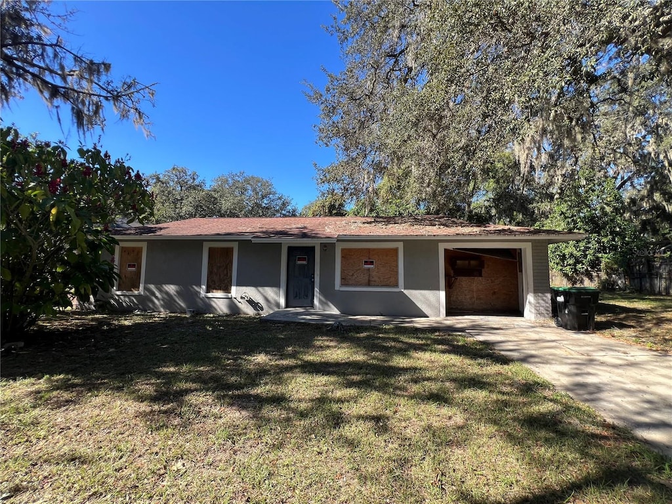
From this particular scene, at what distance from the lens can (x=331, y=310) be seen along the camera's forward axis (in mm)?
8641

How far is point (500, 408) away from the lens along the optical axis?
10.0 ft

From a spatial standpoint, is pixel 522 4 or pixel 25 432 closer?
pixel 25 432

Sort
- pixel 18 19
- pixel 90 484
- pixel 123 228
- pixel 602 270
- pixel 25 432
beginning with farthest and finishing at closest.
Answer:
pixel 602 270 → pixel 123 228 → pixel 18 19 → pixel 25 432 → pixel 90 484

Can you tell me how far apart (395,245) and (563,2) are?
5.75 m

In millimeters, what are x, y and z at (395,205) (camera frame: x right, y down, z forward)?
(3467, -2739, 17656)

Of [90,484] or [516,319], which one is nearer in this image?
[90,484]

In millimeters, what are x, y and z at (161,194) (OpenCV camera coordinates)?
(-14366, -4717, 24844)

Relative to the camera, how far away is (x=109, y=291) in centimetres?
506

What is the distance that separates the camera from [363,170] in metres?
11.7

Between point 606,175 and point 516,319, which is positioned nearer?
point 516,319

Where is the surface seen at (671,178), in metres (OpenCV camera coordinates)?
(14.92, -3.26, 13.47)

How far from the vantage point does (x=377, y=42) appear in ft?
31.4

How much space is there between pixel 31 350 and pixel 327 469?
17.7 ft

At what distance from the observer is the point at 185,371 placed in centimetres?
407

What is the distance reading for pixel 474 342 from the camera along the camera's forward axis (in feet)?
18.6

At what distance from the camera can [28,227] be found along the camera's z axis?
163 inches

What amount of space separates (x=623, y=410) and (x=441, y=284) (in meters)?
5.36

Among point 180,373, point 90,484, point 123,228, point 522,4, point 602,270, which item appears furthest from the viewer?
point 602,270

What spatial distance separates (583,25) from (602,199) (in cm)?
1292

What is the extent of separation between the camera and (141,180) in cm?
527

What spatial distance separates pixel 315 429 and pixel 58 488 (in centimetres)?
178

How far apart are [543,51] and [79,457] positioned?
844 cm
